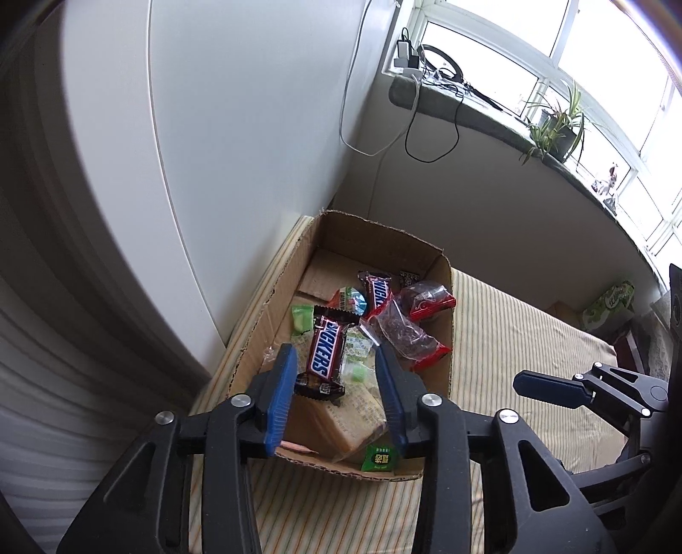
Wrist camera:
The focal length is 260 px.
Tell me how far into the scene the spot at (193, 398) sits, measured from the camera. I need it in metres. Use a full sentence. In this image, the depth of the spot at (193, 398) is roughly 0.220 metres.
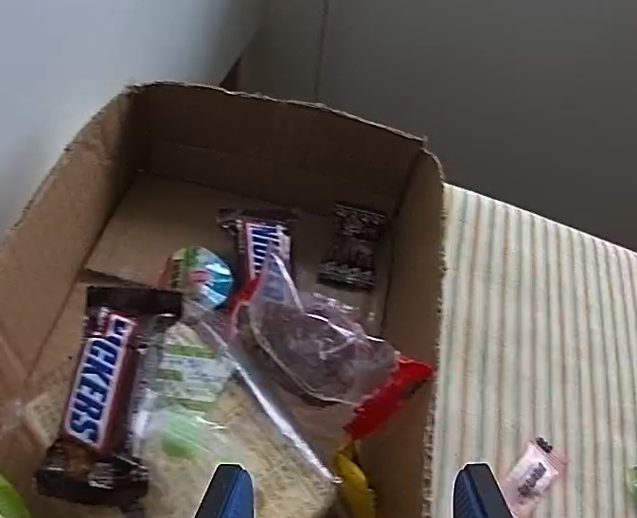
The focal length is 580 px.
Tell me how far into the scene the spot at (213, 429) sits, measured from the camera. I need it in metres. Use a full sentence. In this image, the depth of the spot at (213, 429) is roughly 0.196 metres.
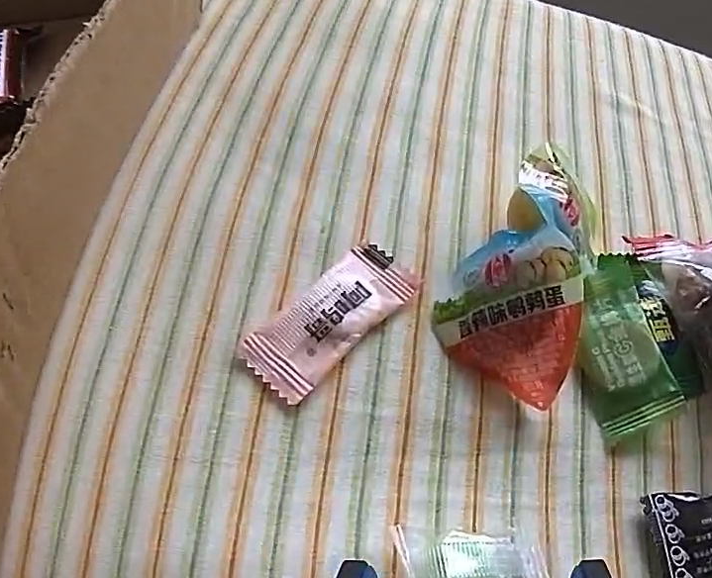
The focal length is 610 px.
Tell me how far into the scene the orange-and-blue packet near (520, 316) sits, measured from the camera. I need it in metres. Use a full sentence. In this image, the depth of the orange-and-blue packet near (520, 316) is roughly 0.147 metres.
